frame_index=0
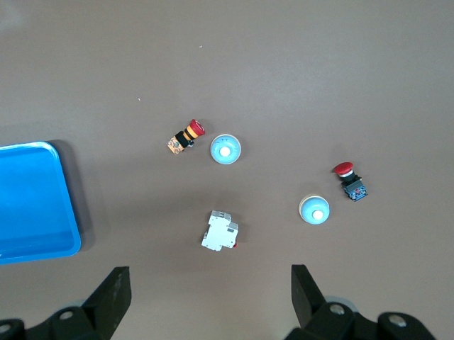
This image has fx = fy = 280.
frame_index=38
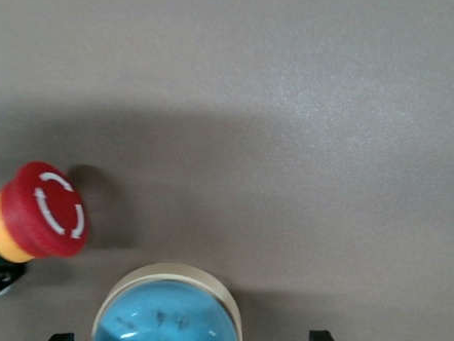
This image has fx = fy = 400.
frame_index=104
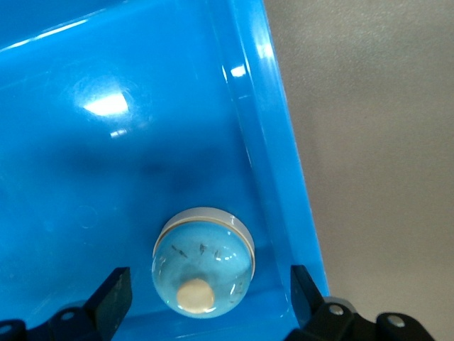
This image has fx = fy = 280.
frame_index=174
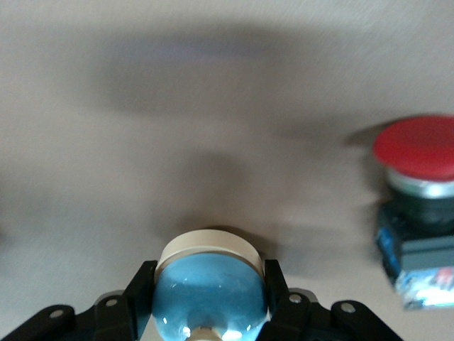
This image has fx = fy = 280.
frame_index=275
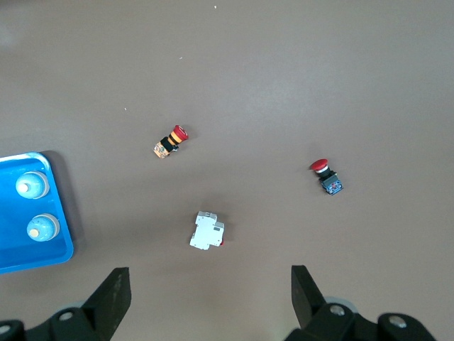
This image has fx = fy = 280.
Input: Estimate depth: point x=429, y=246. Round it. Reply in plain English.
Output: Approximately 26 in.
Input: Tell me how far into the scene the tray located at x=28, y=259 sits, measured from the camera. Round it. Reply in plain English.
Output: I'd say 26 in.
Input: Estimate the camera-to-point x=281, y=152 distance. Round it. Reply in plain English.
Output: Maybe 25 in.
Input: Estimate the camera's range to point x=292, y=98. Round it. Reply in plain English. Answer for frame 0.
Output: 22 in.
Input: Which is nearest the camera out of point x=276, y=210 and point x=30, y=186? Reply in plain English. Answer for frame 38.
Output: The closer one is point x=30, y=186.
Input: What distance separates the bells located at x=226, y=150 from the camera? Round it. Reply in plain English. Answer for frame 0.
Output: Roughly 22 in.
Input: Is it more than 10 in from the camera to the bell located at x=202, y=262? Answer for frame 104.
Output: no
